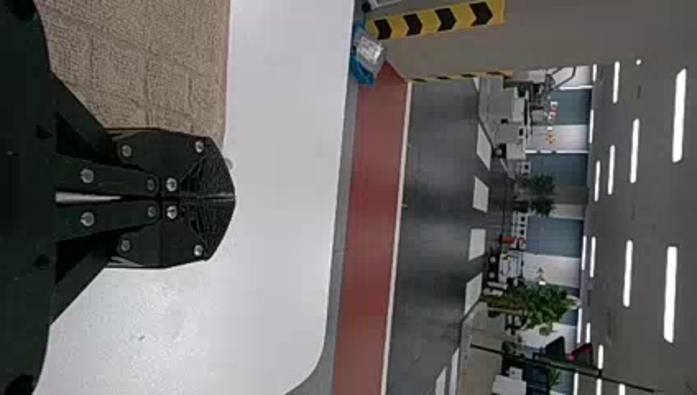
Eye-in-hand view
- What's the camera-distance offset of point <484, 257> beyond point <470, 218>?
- 5.4 ft.
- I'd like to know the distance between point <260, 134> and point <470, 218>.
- 20.4 ft.
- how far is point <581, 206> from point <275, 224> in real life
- 51.4 ft.
